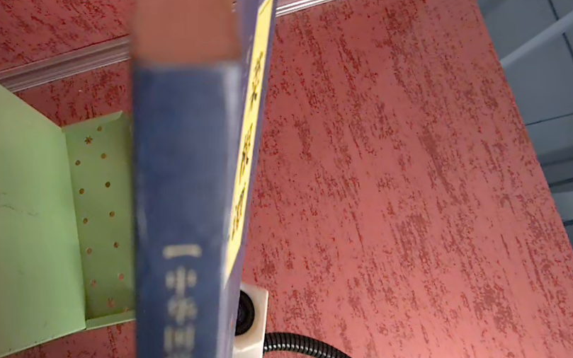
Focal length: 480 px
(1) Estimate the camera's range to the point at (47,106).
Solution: I'd estimate 83.2 cm.
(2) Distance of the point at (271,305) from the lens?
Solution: Close to 83.7 cm.
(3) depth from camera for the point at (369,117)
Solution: It's 87.6 cm away.
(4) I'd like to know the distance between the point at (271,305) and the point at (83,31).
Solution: approx 53.8 cm
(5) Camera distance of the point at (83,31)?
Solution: 74.8 cm.
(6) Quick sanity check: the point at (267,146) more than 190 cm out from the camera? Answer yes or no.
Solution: no
